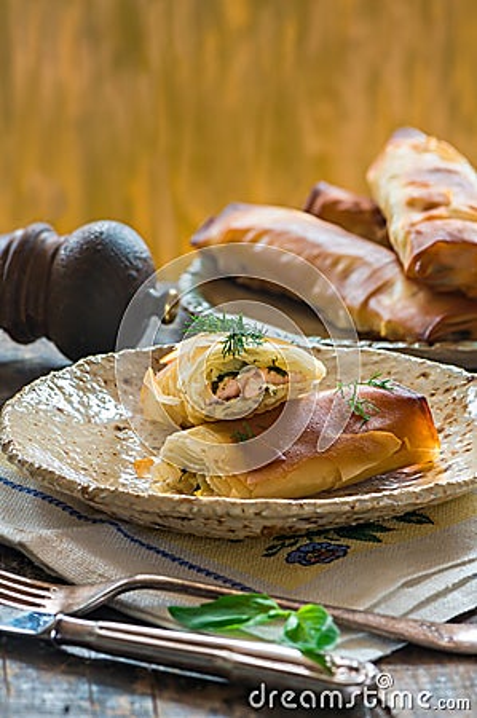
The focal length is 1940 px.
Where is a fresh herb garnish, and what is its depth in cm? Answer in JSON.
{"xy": [262, 613], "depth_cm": 69.4}
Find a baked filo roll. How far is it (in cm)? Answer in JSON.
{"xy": [300, 465], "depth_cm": 76.9}
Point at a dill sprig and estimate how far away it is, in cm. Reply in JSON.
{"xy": [232, 329], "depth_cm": 82.9}
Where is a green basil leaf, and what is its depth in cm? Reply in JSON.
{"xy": [228, 613], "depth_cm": 69.5}
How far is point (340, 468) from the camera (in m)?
0.776
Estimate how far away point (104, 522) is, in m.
0.800
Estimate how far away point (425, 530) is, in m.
0.791
